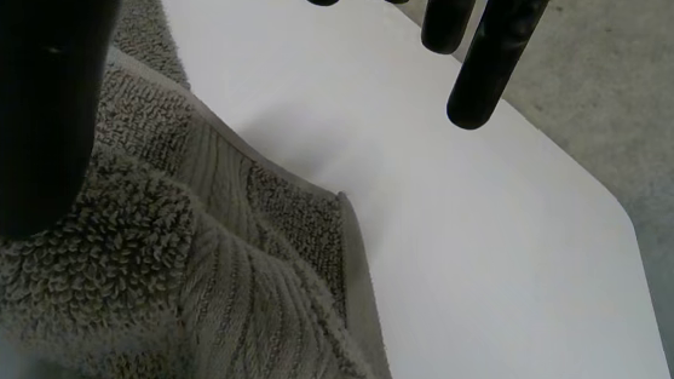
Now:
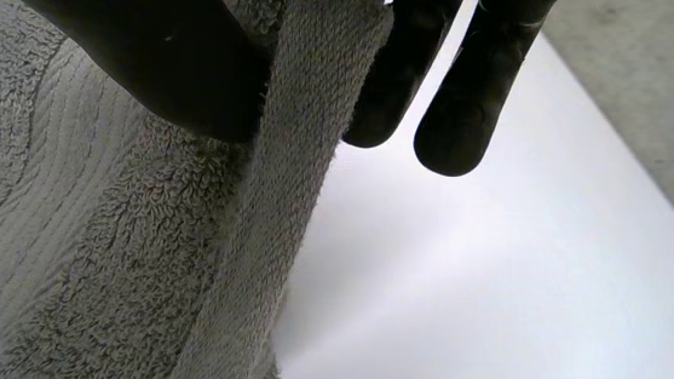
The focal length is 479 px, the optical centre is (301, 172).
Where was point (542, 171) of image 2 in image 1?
[374, 77]
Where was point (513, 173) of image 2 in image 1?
[343, 83]
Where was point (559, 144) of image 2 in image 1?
[382, 50]
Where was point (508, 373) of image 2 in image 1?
[413, 315]
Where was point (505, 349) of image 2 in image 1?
[399, 286]
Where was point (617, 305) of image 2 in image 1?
[493, 198]
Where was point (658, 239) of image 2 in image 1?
[501, 126]
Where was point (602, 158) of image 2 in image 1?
[426, 59]
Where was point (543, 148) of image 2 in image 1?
[367, 55]
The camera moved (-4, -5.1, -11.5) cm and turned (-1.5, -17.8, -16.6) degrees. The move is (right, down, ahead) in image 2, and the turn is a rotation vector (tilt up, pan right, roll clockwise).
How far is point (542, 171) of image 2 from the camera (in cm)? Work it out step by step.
Same point in image 1: (374, 77)
Lens distortion: small
Without the rotation = (374, 77) rotated by (1.5, 17.8, 16.6) degrees = (569, 104)
Shift in y = 104 - 171 = -67 px
Pixels from centre = 104 - 172 = -68 px
Depth = (focal length * move down - pixels from centre * move ahead) / shift = (479 * (-5.1) - (-68) * (-11.5)) / (-67) = (-2442.9 - 782) / (-67) = -3224.9 / (-67) = 48.1 cm
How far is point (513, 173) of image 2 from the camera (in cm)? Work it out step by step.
Same point in image 1: (343, 83)
Lens distortion: small
Without the rotation = (343, 83) rotated by (1.5, 17.8, 16.6) degrees = (530, 102)
Shift in y = 102 - 173 = -71 px
Pixels from centre = 102 - 172 = -70 px
Depth = (focal length * move down - pixels from centre * move ahead) / shift = (479 * (-5.1) - (-70) * (-11.5)) / (-71) = (-2442.9 - 805) / (-71) = -3247.9 / (-71) = 45.7 cm
